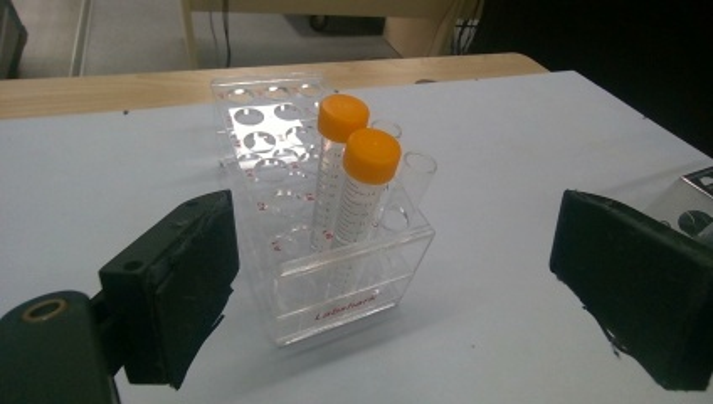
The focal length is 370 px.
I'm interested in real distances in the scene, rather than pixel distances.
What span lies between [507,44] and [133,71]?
1.538m

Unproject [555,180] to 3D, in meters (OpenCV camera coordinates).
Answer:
(0.192, -0.020, 0.349)

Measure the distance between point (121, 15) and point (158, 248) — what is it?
2430 millimetres

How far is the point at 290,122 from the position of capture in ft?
0.733

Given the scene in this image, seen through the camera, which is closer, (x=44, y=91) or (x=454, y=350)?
(x=454, y=350)

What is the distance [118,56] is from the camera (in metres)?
1.640

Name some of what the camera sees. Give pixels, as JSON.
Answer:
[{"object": "clear plastic rack", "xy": [337, 295]}]

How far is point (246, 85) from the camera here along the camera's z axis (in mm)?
242

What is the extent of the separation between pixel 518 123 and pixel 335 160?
12.91 inches

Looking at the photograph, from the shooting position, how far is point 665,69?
885mm

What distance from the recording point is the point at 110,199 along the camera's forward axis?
0.247 meters

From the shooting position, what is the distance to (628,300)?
0.075 metres

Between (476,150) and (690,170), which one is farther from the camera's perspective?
(690,170)

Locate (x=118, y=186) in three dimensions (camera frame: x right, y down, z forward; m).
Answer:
(-0.168, -0.011, 0.256)

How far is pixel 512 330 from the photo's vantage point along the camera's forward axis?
0.752 feet

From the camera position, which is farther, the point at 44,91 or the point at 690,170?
the point at 690,170

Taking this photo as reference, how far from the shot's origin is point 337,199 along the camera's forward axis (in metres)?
0.175

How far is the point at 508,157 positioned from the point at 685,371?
32.2 cm
